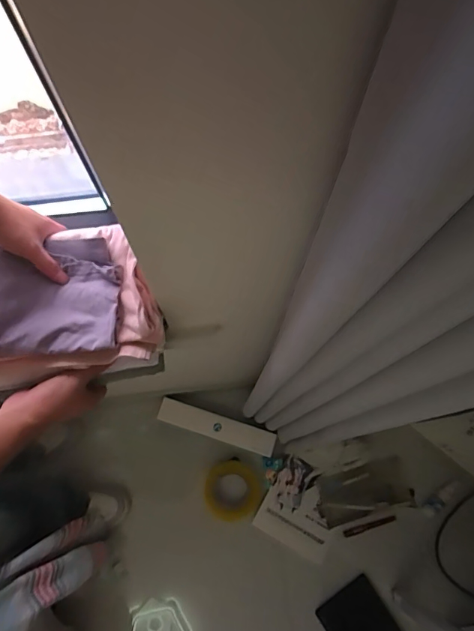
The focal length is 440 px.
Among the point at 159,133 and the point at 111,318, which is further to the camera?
the point at 111,318

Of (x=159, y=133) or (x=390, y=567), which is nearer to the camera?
(x=159, y=133)

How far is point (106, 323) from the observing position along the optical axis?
0.530 meters

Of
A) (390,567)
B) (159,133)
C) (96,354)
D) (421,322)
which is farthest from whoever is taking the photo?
(390,567)

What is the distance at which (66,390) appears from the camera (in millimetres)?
532

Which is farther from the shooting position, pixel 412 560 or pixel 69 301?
pixel 412 560

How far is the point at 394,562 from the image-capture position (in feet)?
3.532

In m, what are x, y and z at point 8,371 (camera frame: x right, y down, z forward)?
(-0.280, 0.069, 0.536)

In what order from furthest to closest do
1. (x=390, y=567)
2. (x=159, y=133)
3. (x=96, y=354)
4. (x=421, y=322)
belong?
(x=390, y=567) > (x=96, y=354) > (x=159, y=133) > (x=421, y=322)

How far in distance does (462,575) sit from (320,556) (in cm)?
33.3

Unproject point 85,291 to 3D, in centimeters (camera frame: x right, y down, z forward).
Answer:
(-19.1, -3.0, 54.8)

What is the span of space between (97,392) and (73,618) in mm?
704

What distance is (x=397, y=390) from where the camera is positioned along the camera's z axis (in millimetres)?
417

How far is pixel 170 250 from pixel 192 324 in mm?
114

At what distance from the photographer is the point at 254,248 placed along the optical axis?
0.570 m

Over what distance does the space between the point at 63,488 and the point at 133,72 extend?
0.929 m

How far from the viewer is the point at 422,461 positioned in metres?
1.126

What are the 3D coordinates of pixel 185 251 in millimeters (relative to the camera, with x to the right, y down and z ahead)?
(-68, -85, 578)

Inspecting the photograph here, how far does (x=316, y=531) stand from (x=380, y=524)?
0.168 metres

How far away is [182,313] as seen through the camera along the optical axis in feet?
2.039

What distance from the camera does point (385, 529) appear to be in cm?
110.7

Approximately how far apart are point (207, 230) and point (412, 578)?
100.9 centimetres

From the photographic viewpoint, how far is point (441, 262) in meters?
0.197
